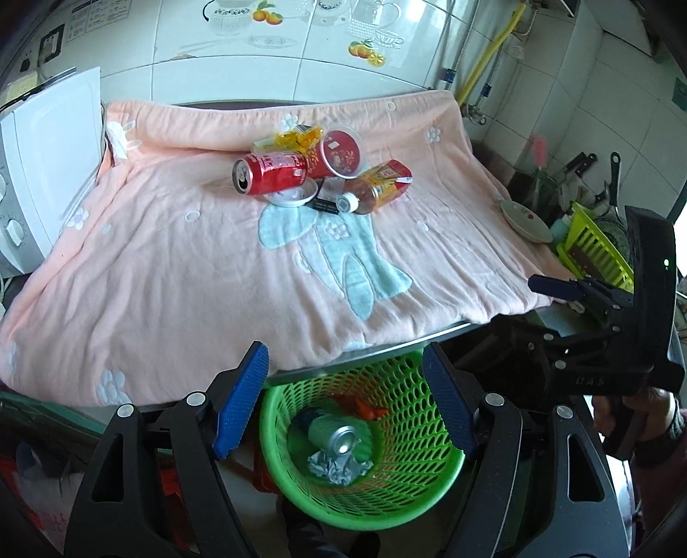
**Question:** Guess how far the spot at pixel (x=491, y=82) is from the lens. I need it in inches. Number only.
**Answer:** 21.4

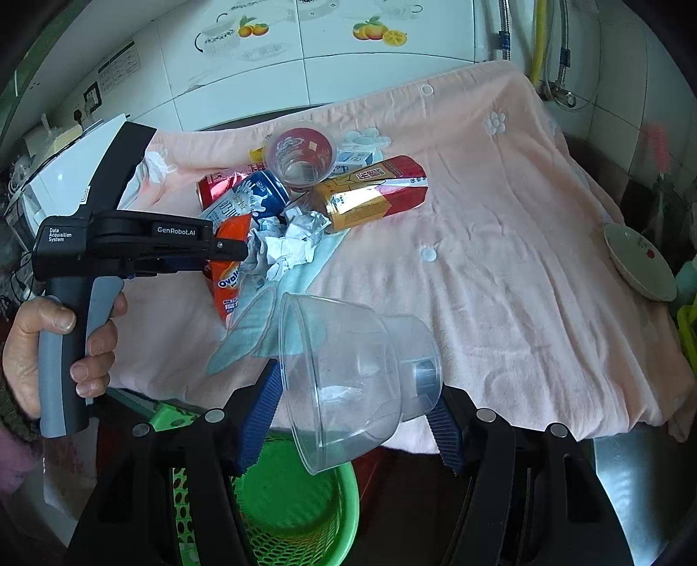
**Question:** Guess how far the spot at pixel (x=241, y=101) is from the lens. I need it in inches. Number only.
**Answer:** 16.8

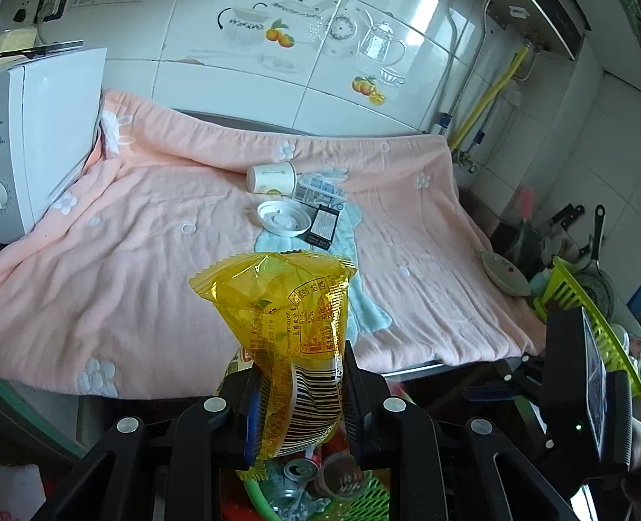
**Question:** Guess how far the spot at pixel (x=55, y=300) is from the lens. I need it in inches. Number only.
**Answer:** 8.7

